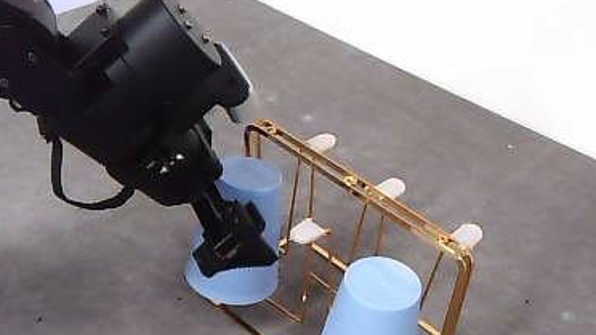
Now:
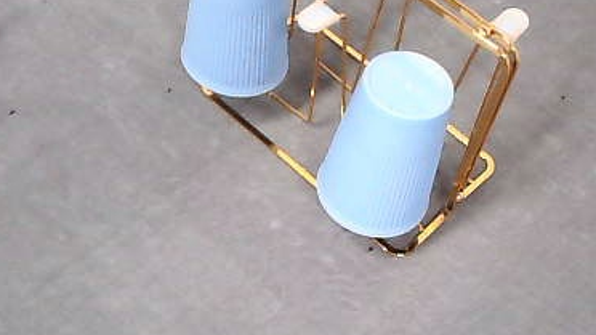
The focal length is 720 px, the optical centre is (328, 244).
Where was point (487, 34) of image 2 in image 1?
[446, 242]
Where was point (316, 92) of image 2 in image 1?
[307, 297]
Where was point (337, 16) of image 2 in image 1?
[322, 231]
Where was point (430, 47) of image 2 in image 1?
[406, 259]
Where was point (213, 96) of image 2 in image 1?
[219, 305]
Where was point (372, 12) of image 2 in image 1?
[355, 231]
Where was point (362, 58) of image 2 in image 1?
[346, 267]
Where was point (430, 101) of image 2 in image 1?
[401, 295]
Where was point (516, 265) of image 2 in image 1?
out of view
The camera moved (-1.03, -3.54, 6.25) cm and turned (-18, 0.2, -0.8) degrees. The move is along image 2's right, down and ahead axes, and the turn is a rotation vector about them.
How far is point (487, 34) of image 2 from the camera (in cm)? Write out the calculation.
In image 1: (446, 242)
Lens distortion: small
Corrected for the turn = (446, 242) rotated by (18, -0.2, 0.8) degrees = (451, 10)
Shift in x = 451 - 487 = -36 px
Pixels from centre = 451 - 328 = 123 px
Depth = (focal length * move right - pixels from centre * move ahead) / shift = (720 * (-1.03) - 123 * 6.25) / (-36) = (-741.6 - 768.75) / (-36) = -1510.35 / (-36) = 42.0 cm
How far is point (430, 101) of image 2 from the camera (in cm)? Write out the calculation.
In image 1: (401, 295)
Lens distortion: small
Corrected for the turn = (401, 295) rotated by (18, -0.2, 0.8) degrees = (401, 66)
Shift in y = 66 - 101 = -35 px
Pixels from centre = 66 - 244 = -178 px
Depth = (focal length * move down - pixels from centre * move ahead) / shift = (720 * (-3.54) - (-178) * 6.25) / (-35) = (-2548.8 - (-1112.5)) / (-35) = -1436.3 / (-35) = 41.0 cm
